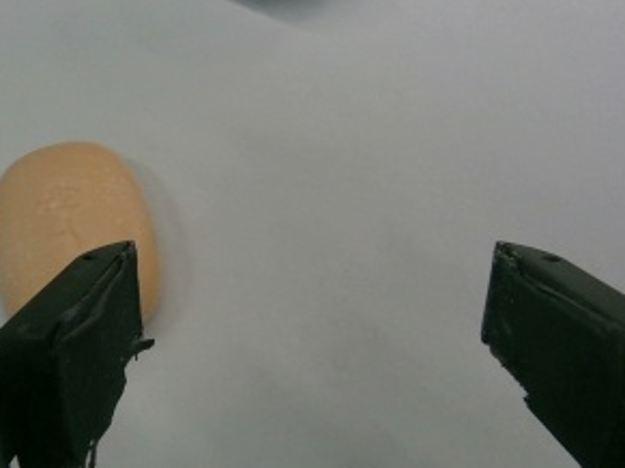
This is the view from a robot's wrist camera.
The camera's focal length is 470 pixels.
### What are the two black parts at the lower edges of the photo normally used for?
They are gripper fingers, used for grasping and holding objects.

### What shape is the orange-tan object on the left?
A rounded oval

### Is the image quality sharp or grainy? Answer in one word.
Grainy

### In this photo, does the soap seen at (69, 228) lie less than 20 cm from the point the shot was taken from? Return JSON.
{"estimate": true}

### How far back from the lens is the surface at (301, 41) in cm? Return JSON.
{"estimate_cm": 26.6}

